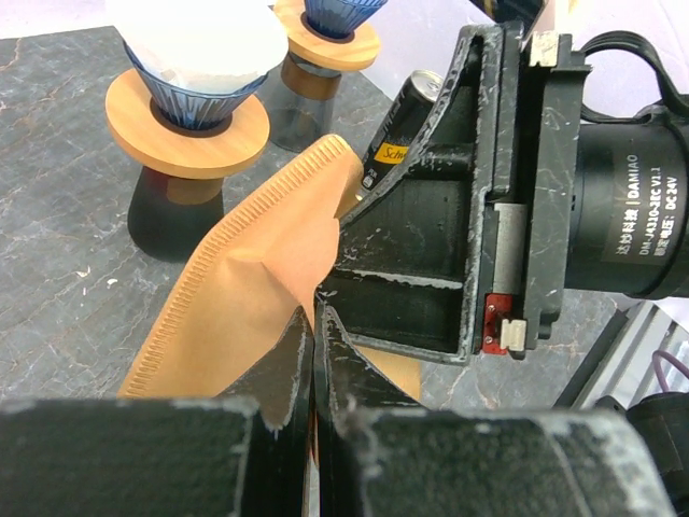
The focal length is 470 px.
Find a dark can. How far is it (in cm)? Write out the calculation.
Position in the image: (407, 113)
Edge pixels: (364, 189), (431, 72)
Span in pixels = sqrt((431 - 364)**2 + (189 - 72)**2) = 135 px
Actual span ~ 14.9 cm
Distance = focal length * actual span / span in pixels = 470 * 14.9 / 135 = 51.9 cm
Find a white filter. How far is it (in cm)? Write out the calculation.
Position in the image: (208, 43)
Edge pixels: (130, 46), (286, 46)
Span in pixels = 286 - 130 = 156 px
Actual span ~ 9.8 cm
Distance = focal length * actual span / span in pixels = 470 * 9.8 / 156 = 29.5 cm
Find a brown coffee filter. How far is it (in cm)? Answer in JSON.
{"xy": [262, 261], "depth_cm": 14.5}
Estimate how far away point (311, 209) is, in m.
0.145
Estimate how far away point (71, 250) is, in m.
0.411
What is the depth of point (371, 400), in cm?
7.6
